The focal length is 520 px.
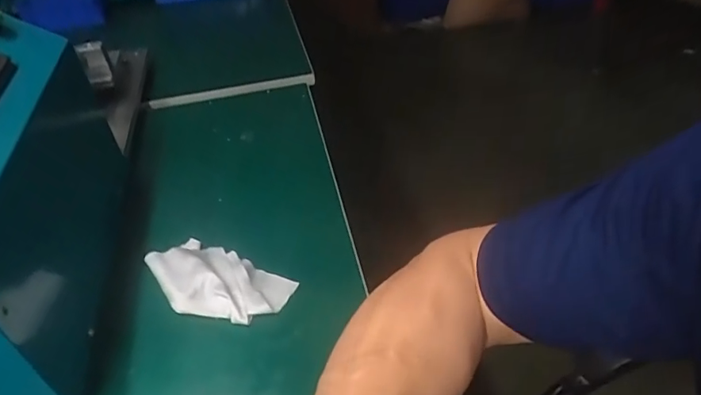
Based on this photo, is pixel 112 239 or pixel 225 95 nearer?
pixel 112 239

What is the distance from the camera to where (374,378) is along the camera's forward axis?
294 mm

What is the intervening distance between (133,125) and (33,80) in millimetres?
231

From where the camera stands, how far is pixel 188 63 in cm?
123.8

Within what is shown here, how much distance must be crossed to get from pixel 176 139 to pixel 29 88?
27.9 centimetres

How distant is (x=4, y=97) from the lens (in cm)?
35.9

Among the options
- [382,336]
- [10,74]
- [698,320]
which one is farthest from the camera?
[10,74]

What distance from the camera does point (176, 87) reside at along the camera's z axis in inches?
49.97

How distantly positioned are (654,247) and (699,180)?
0.135 ft

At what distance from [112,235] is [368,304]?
0.289 metres

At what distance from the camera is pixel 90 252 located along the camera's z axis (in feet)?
1.568

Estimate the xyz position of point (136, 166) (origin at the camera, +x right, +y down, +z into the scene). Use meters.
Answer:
(-0.243, -0.035, 0.586)

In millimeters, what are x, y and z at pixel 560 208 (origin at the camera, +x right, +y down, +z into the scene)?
(132, 7, 324)

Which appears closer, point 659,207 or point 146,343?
point 659,207

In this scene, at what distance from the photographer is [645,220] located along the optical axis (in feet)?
0.863

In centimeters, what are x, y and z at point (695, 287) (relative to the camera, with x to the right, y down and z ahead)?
(16.1, 4.2, 24.0)

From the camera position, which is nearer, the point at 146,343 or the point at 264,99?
the point at 146,343

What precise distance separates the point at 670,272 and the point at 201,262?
1.139 ft

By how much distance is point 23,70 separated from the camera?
390 mm

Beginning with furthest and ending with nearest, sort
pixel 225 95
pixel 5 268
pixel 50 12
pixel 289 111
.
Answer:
pixel 50 12
pixel 225 95
pixel 289 111
pixel 5 268

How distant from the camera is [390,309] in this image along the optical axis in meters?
0.340

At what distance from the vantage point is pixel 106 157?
1.751ft

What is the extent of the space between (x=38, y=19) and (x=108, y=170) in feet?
2.111
